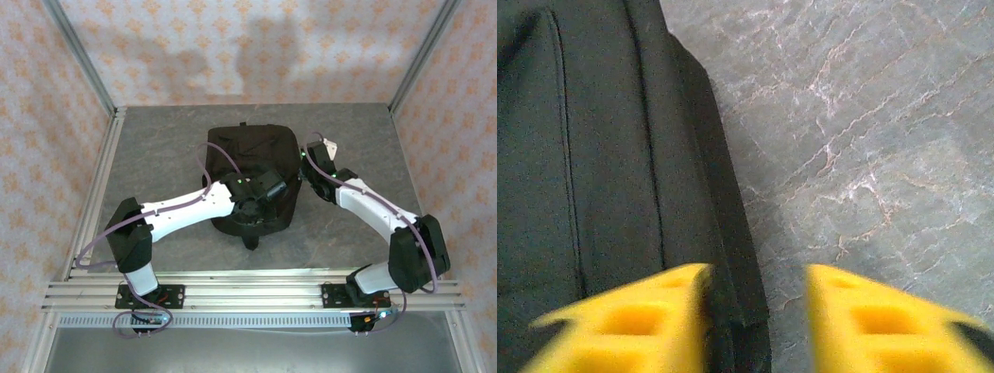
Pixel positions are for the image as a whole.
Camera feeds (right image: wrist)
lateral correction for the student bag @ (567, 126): left
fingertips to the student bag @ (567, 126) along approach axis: 7.0 cm
